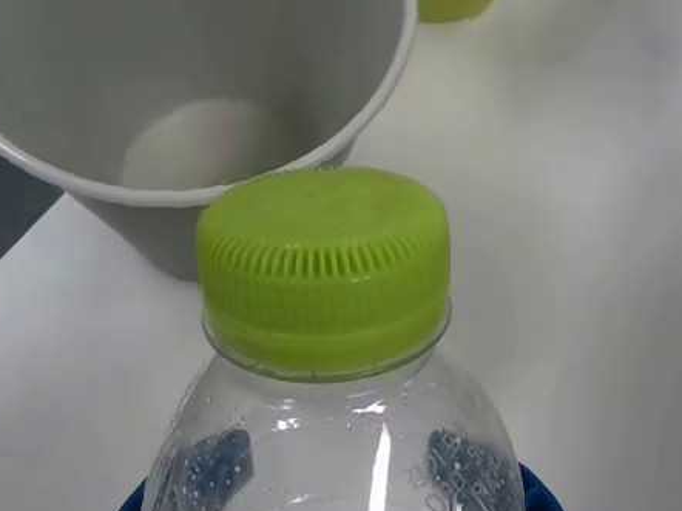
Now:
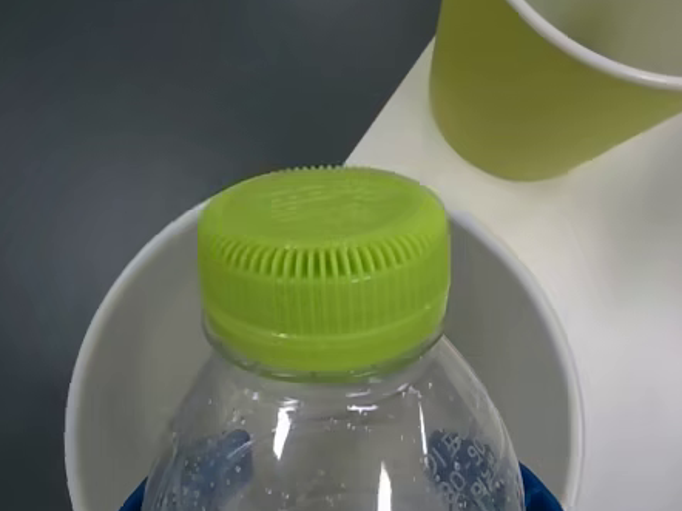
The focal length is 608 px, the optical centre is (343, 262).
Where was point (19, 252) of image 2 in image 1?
out of view
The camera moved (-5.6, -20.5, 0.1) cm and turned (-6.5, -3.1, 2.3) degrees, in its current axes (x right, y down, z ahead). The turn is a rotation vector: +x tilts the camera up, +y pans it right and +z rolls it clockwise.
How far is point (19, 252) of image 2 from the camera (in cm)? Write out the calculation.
In image 1: out of view, so can't triangulate
Depth ≈ 121.0 cm
